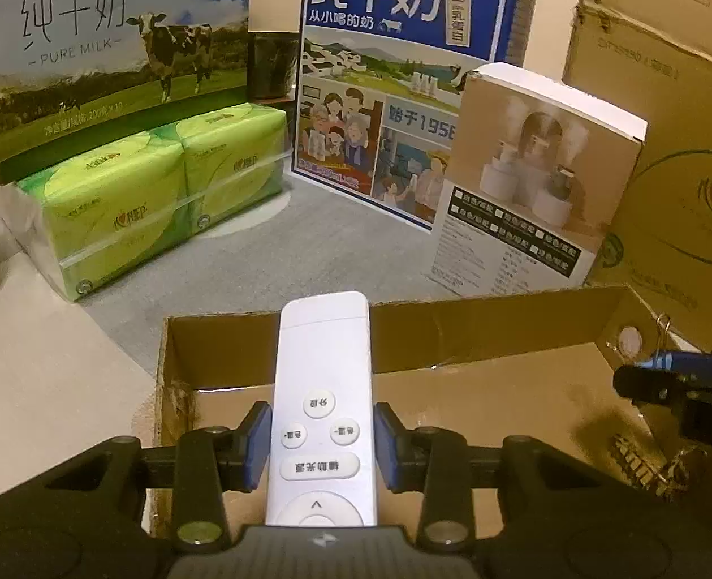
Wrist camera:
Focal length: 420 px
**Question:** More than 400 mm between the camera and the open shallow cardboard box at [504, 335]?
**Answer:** No

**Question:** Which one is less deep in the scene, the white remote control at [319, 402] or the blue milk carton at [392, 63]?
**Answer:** white remote control

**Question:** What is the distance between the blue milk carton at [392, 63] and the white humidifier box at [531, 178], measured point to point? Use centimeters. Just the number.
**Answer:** 18.7

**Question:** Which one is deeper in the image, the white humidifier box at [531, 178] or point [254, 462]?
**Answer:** white humidifier box at [531, 178]

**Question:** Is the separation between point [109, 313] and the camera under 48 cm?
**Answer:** Yes

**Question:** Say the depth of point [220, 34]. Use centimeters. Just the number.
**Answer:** 34.1

